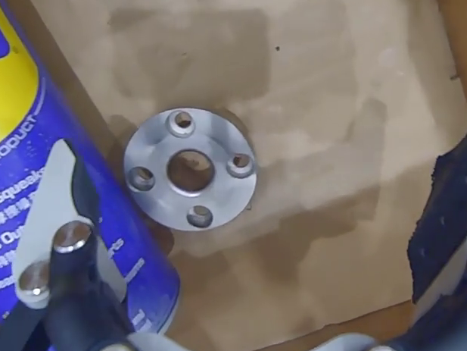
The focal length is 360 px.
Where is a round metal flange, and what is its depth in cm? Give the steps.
Location: (190, 170)
Opposite edges: (124, 169), (256, 169)
Apparent size = 256 − 124 = 132 px
Actual size ≈ 5.5 cm
Depth = focal length × actual size ÷ apparent size = 360 × 5.5 ÷ 132 = 15.0 cm
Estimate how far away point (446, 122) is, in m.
0.167
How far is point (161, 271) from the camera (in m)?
0.152
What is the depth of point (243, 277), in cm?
19.3
